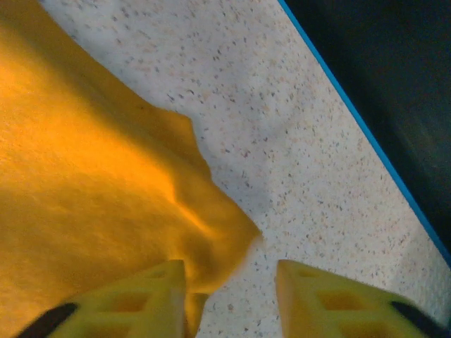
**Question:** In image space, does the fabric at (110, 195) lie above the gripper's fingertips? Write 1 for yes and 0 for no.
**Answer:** 1

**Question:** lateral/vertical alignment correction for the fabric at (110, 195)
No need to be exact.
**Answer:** 2 inches left and 0 inches up

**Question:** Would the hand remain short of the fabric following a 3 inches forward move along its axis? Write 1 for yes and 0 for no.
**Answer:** 0

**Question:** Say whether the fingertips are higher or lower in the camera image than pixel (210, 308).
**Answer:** higher

